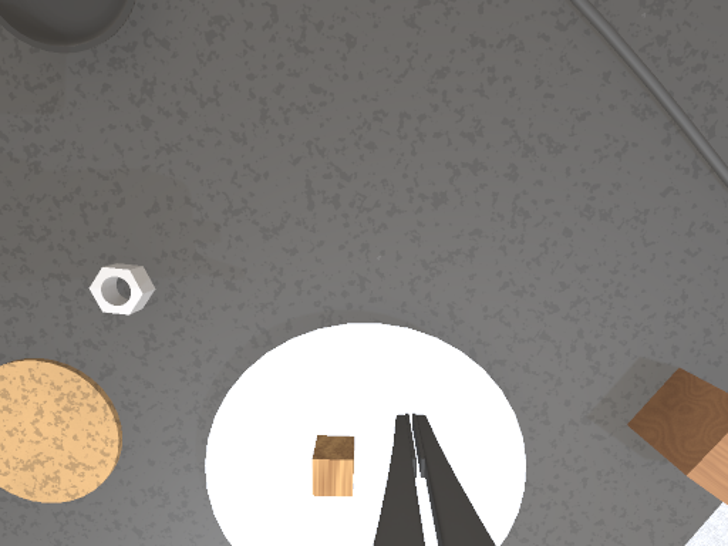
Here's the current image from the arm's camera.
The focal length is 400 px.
The distance between the lens and the coaster near column 54, row 431 is 0.244 meters.
As the crow flies, the block near column 690, row 430 to the surface at column 696, row 505 is 0.088 meters.
The picture puts the cube near column 333, row 467 at a depth of 0.222 meters.
The surface at column 696, row 505 lies at roughly 0.255 meters from the camera.
Measured from the camera, the plate near column 363, row 407 is 0.240 meters away.
The z-distance from the camera to the surface at column 442, row 259 is 0.228 meters.
Along the camera's viewing axis, the nut near column 111, row 293 is 0.227 meters out.
The real-world distance between the nut near column 111, row 293 and the surface at column 599, row 221 is approximately 0.280 meters.
